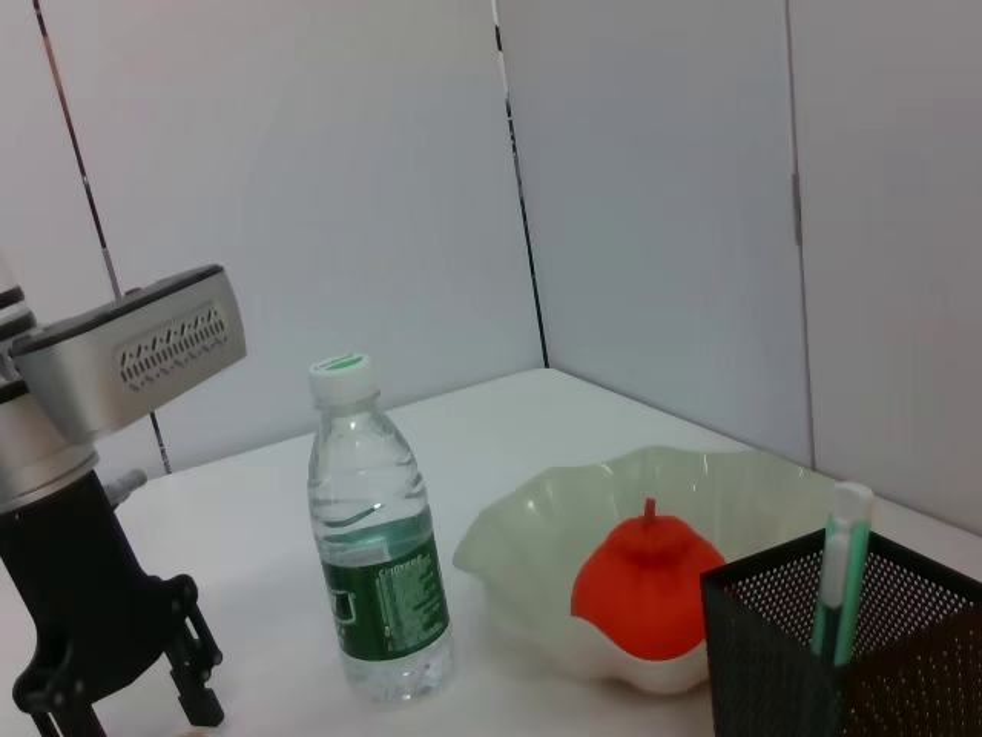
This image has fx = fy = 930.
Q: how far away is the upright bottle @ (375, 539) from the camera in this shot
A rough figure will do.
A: 45 cm.
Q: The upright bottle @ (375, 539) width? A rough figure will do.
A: 6 cm.
